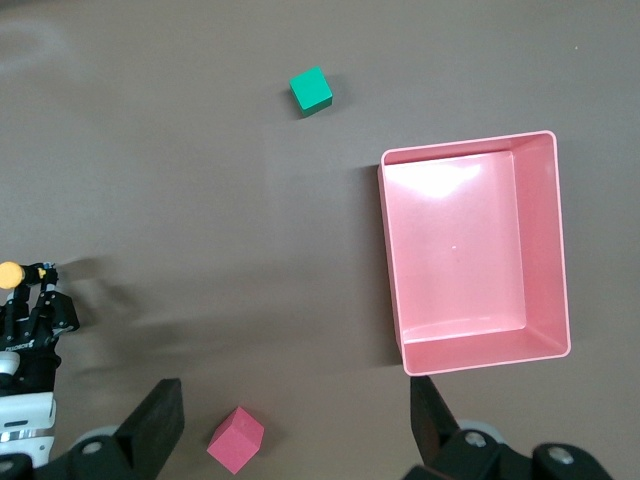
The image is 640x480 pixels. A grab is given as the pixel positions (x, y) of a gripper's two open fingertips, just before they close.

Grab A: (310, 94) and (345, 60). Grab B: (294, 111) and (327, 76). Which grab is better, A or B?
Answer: B

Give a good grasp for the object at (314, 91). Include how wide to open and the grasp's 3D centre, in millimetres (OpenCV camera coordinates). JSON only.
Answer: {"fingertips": [[291, 104], [331, 84]], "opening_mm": 70, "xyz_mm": [-17, -228, 597]}

